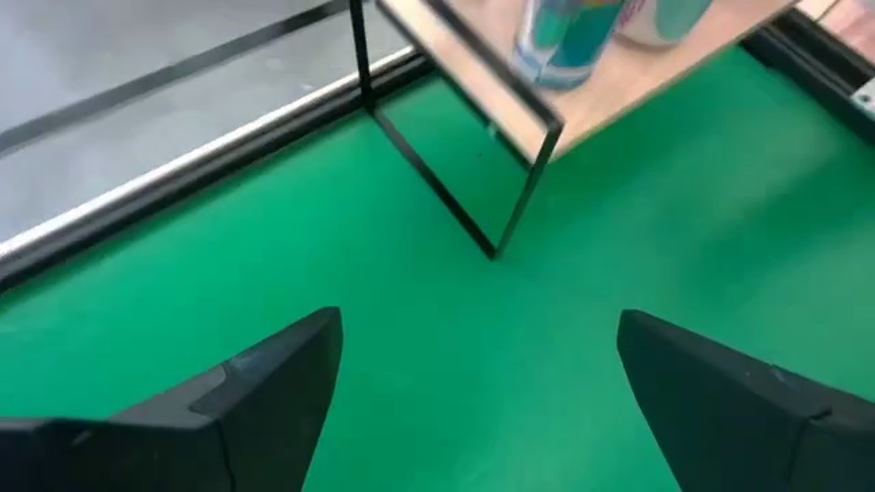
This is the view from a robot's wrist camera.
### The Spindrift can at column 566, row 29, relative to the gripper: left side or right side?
right

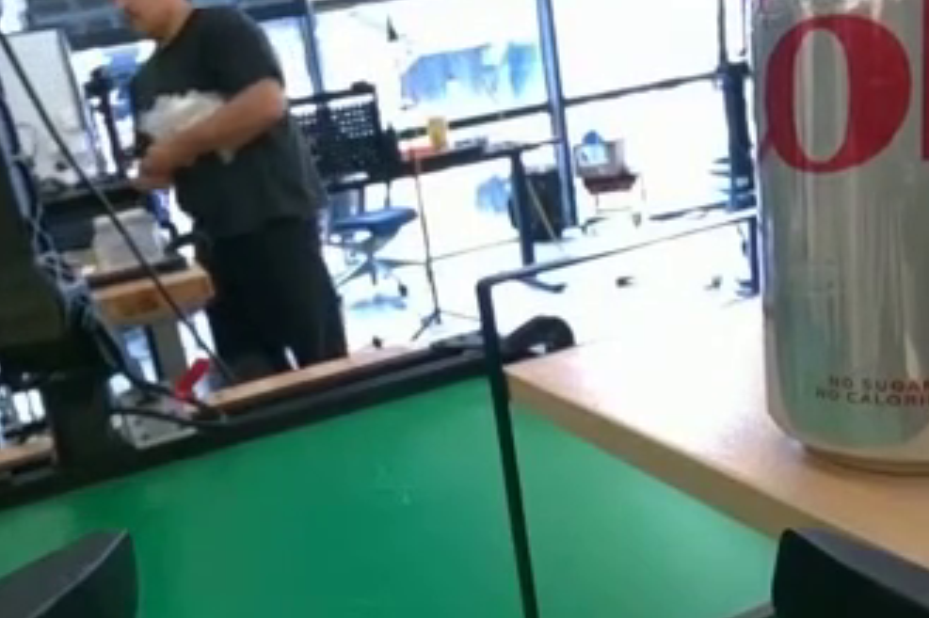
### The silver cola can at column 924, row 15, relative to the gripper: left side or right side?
right

